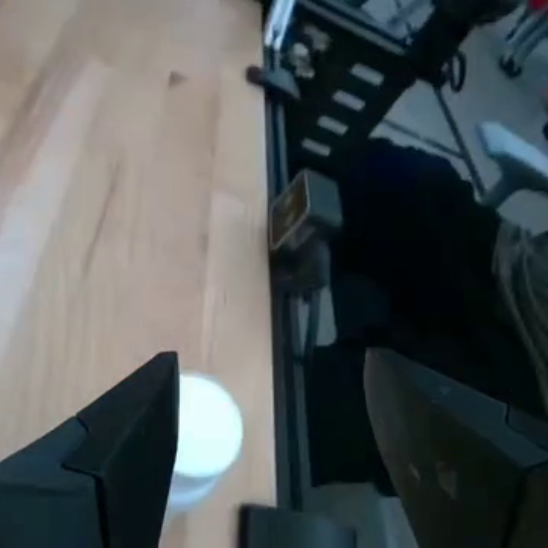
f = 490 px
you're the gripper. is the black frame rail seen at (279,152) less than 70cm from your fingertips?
Yes
